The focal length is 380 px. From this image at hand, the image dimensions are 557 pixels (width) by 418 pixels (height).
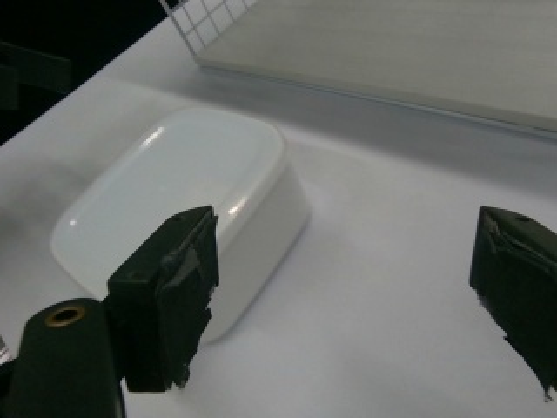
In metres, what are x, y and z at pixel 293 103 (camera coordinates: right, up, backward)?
(0.013, 0.091, -0.326)

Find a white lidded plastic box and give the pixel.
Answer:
(183, 204)

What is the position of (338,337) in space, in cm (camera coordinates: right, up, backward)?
(3.1, -6.6, -19.4)

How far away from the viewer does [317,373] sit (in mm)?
188

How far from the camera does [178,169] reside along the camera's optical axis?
0.219 meters

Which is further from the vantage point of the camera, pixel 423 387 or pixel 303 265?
pixel 303 265

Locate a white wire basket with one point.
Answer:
[484,53]

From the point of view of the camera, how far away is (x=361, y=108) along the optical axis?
0.290 metres

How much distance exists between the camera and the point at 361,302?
0.200m

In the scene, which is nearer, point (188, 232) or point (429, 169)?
point (188, 232)

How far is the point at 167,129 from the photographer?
0.249 metres

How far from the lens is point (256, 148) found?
203mm

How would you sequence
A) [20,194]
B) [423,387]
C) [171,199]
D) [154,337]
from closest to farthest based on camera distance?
[154,337] → [423,387] → [171,199] → [20,194]

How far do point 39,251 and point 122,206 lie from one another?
6.35 inches

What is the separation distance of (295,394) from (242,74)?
30.1cm

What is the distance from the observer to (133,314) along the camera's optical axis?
2.69 inches

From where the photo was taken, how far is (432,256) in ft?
0.654

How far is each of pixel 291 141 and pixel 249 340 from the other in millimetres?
154

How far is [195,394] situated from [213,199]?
0.105 meters
